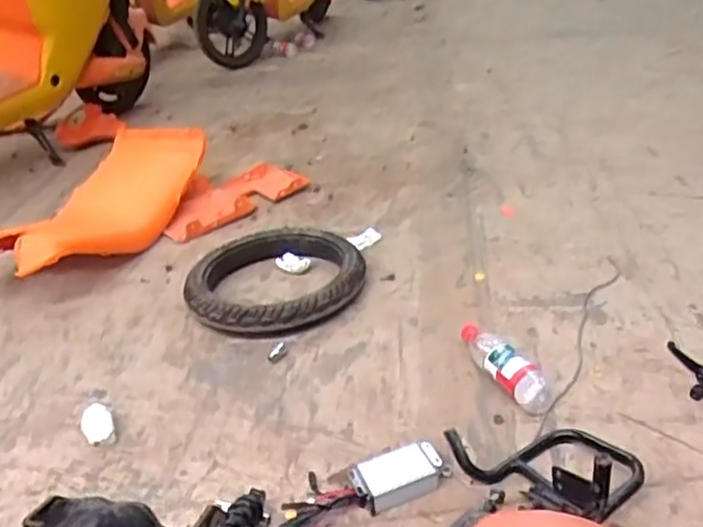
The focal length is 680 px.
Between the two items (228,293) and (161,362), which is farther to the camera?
(228,293)

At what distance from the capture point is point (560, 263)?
1384mm

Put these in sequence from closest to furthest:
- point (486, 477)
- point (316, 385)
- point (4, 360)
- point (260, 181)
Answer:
point (486, 477) → point (316, 385) → point (4, 360) → point (260, 181)

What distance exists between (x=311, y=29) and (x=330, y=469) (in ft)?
7.18

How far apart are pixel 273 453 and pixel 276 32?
2.02m

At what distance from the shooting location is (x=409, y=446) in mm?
1009

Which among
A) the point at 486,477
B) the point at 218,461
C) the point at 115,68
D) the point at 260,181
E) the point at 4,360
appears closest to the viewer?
the point at 486,477

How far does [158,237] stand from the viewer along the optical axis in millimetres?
1640

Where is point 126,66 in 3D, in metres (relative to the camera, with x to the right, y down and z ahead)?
(-0.680, -0.600, 2.150)

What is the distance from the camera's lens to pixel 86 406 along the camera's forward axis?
3.890 feet

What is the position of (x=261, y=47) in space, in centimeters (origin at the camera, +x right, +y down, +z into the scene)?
(-33.0, -80.2, 256.3)

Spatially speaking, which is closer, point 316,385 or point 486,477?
point 486,477

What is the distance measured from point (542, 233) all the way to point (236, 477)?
32.37 inches

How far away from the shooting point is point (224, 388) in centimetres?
119.6

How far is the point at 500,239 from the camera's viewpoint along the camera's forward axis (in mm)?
1478

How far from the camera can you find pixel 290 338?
1291mm

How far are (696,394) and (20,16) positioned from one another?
190.1 cm

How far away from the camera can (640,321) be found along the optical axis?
1.21 metres

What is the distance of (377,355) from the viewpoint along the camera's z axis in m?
1.23

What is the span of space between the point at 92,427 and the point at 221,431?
20.3cm

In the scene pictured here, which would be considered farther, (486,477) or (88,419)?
(88,419)

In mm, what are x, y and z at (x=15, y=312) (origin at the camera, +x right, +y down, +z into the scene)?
(-675, 99, 1456)

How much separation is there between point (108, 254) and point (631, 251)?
1.16 m
